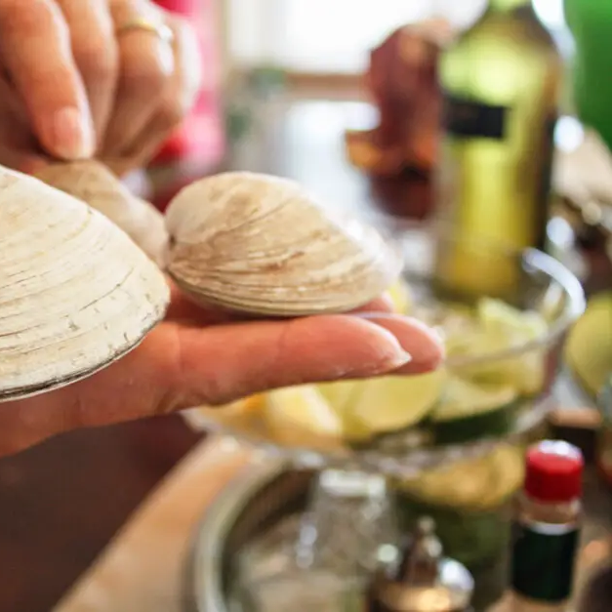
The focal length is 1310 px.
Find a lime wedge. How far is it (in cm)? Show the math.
Location: (390, 403)
Endpoints: (345, 424), (445, 378)
Apparent size = √((445 − 345)² + (424 − 378)²) = 110 px
Actual size ≈ 4.7 cm
Depth = focal length × actual size ÷ apparent size = 1310 × 4.7 ÷ 110 = 56.0 cm
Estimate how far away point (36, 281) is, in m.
0.436
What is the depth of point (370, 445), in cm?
56.2
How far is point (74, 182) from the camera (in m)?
0.512
